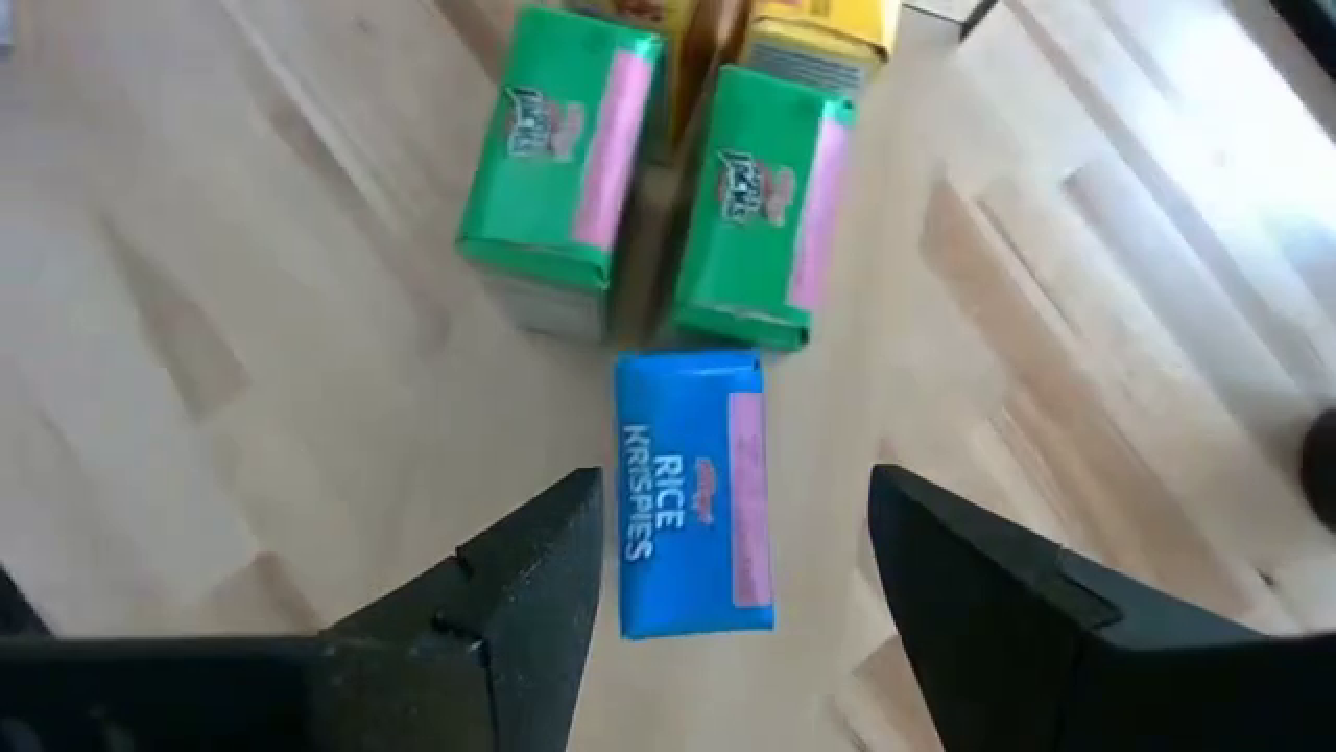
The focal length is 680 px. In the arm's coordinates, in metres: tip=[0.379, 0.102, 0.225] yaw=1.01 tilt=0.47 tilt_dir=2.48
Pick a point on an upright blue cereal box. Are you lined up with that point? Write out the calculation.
Upright blue cereal box: at (694, 496)
Where the gripper would land: (713, 476)
Gap right in the image: about -0.005 m
Gap up in the image: about -0.005 m
Image right, in the arm's axes = (cos(yaw), sin(yaw)) = (cos(1.01), sin(1.01)) = (0.532, 0.847)
Image up, in the arm's axes = (-sin(yaw), cos(yaw)) = (-0.847, 0.532)
Move = gap right * image right + gap up * image up = -0.005 * (0.532, 0.847) + (-0.005) * (-0.847, 0.532) = (0.002, -0.007) m
New position = tip + move = (0.379, 0.102) + (0.002, -0.007) = (0.381, 0.095) m
Distance to move = sqrt(0.002^2 + (-0.007)^2) = 0.007 m
Lined up (within 0.02 m)? 0.007 < 0.02, so yes
